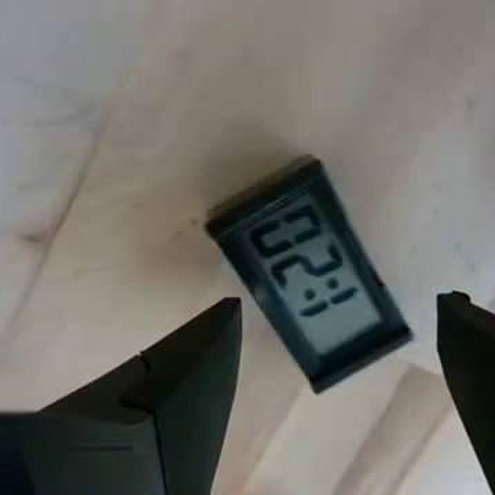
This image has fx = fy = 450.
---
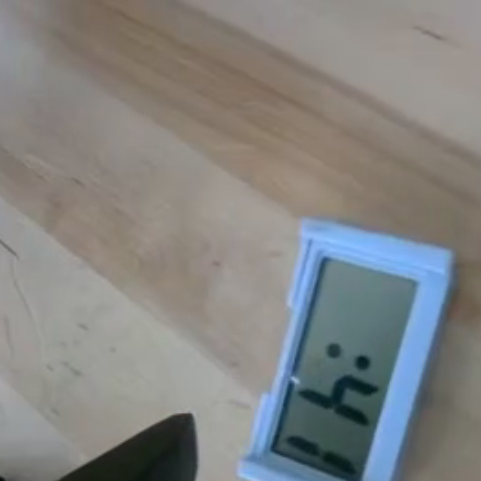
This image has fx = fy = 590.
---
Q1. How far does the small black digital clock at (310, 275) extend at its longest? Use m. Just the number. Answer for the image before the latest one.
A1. 0.065

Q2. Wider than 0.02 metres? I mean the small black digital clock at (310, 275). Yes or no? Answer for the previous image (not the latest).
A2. Yes

